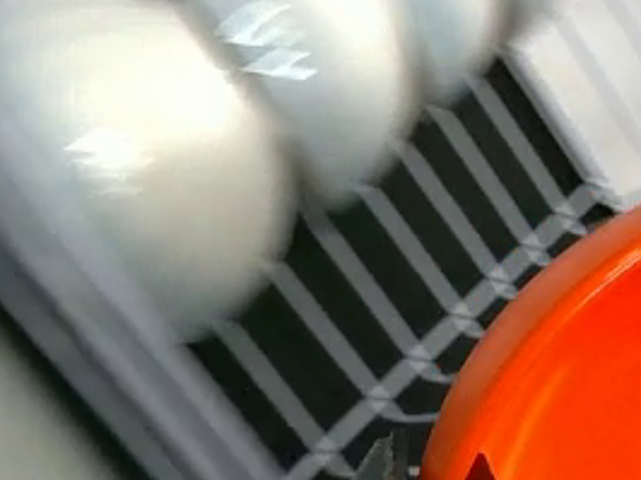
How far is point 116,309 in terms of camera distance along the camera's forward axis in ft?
0.909

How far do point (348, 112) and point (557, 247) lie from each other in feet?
0.609

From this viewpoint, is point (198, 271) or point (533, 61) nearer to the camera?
point (198, 271)

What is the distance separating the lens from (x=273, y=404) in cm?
35.4

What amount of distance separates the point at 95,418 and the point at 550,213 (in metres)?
0.235

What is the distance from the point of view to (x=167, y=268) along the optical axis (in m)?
0.269

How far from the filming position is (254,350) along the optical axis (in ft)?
1.171

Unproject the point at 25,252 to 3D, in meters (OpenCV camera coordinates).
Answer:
(-0.079, 0.004, 0.275)

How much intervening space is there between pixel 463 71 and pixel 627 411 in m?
0.204

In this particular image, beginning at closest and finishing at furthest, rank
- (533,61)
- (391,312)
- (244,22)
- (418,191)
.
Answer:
(244,22), (391,312), (418,191), (533,61)

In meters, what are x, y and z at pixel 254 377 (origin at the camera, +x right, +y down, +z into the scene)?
(-0.024, 0.051, 0.354)

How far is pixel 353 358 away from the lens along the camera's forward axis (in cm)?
37.7

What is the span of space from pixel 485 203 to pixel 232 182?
0.612 feet

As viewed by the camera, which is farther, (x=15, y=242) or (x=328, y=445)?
(x=328, y=445)

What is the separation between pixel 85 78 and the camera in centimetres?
26.5

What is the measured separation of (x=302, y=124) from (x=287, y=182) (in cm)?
1.9

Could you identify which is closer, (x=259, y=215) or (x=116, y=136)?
(x=116, y=136)

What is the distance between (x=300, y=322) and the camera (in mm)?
371

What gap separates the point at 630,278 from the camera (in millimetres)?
151

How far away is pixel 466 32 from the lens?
336 mm

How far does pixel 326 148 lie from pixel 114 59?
0.069m

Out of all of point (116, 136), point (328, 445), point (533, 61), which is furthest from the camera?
point (533, 61)

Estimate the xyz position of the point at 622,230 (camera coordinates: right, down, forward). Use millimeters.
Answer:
(39, -1, 120)
